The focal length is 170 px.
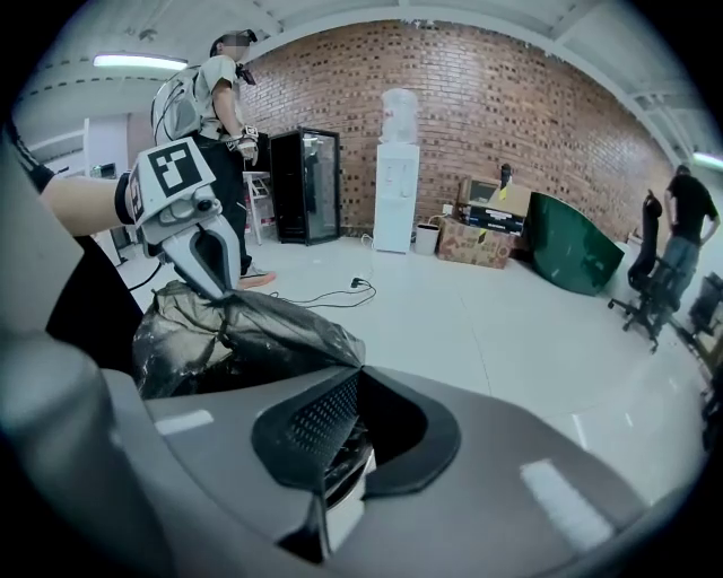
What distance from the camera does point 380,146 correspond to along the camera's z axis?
1.025 meters

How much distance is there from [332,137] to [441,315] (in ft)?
5.592

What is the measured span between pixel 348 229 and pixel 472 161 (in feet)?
4.606

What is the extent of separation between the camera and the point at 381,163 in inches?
42.72

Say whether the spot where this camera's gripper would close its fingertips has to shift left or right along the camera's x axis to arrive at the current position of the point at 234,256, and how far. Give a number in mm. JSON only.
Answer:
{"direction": "left", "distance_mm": 162}

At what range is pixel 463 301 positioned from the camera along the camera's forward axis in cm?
82.7

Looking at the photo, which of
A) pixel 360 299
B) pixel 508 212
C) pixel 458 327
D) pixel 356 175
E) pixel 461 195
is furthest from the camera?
pixel 356 175

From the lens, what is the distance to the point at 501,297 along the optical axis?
856 mm

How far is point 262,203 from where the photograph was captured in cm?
162.8

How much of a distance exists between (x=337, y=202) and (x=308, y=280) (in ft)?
3.303

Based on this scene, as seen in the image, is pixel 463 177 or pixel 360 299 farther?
pixel 463 177

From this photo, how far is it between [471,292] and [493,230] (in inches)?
24.60

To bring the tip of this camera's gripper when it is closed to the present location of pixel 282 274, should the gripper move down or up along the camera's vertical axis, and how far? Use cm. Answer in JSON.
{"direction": "up", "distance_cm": 10.9}

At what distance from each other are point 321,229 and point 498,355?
65.14 inches

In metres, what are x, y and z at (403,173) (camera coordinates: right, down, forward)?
(0.308, -0.791, 1.081)

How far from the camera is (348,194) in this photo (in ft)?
5.407

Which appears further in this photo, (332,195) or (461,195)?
(332,195)

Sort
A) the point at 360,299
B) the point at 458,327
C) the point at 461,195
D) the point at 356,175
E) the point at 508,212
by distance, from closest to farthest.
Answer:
the point at 458,327, the point at 360,299, the point at 508,212, the point at 461,195, the point at 356,175

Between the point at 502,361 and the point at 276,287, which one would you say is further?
the point at 276,287

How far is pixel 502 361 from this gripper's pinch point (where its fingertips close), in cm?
70.7

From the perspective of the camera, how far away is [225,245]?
0.188 m

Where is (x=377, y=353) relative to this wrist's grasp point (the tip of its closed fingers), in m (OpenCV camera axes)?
(0.067, 0.195, 0.465)

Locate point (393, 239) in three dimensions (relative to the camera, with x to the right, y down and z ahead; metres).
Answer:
(0.267, -0.356, 1.353)

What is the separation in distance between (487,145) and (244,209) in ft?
6.471

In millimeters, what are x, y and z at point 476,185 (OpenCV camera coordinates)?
(857, -728, 1023)

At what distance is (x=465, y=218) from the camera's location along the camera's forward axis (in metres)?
1.212

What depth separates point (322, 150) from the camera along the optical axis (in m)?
1.286
